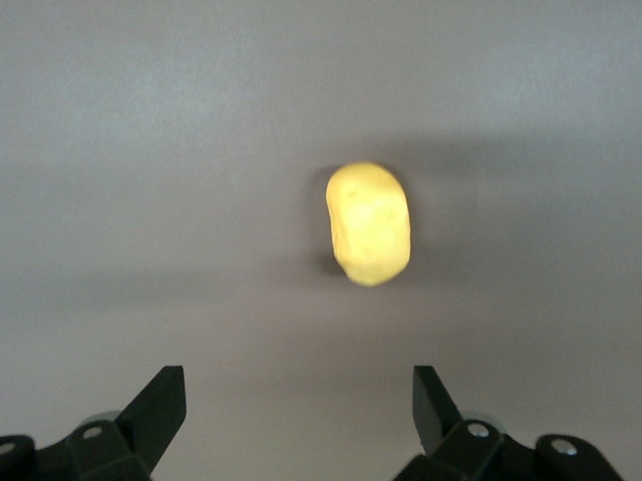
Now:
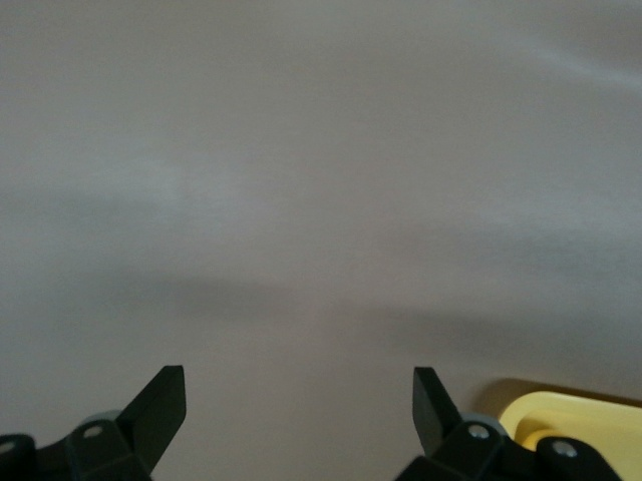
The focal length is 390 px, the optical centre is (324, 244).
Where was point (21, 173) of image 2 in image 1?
out of view
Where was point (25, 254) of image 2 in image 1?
[199, 57]
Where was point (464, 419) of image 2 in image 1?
on the gripper
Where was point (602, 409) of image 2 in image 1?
out of view
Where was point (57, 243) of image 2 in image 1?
[242, 33]
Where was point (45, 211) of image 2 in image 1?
out of view
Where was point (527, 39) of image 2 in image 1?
out of view
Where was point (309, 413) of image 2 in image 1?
[581, 193]
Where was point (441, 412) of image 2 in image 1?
on the gripper
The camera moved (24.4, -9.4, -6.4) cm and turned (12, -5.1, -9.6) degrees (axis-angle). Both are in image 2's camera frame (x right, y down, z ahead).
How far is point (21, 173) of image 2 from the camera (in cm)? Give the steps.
Same point in image 1: out of view, so can't triangulate
Depth ≈ 37.0 cm
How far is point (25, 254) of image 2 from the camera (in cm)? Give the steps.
Same point in image 1: (199, 57)
Lens distortion: small
With the camera's turn undone = (199, 57) rotated by (-12, 5.1, 9.6) degrees = (267, 139)
Disparity in x = 267 − 25 = 242 px
Pixels from centre = 267 − 324 = -57 px
Depth = (focal length × move right − pixels from centre × move ahead) ÷ disparity = (390 × 24.4 − (-57) × (-6.4)) ÷ 242 = (9516 − 364.8) ÷ 242 = 9151.2 ÷ 242 = 37.8 cm
